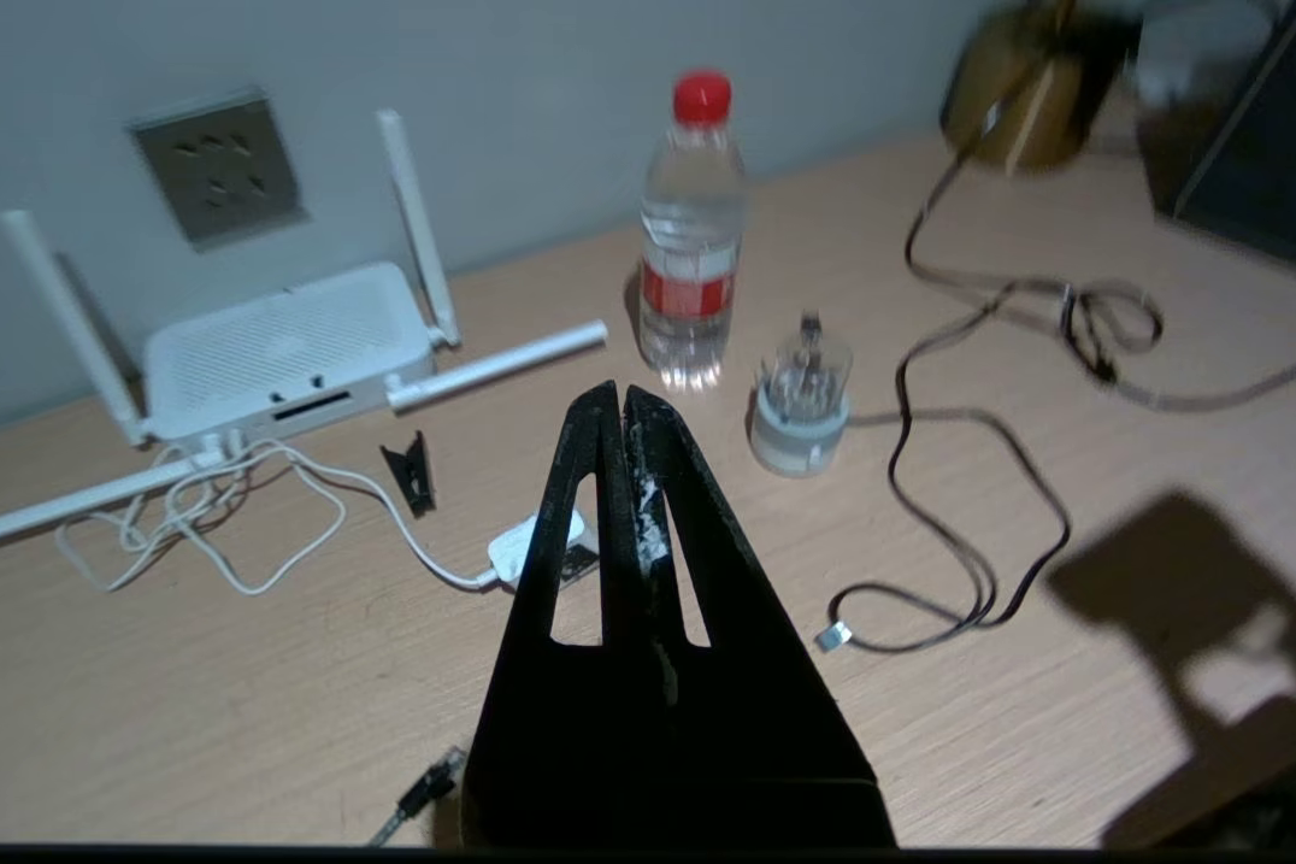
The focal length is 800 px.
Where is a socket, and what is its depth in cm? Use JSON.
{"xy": [212, 148], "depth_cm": 52.3}
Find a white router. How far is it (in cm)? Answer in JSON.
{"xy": [308, 357], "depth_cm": 57.3}
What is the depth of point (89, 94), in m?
0.48
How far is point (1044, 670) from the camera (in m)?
0.42
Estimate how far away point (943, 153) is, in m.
0.72
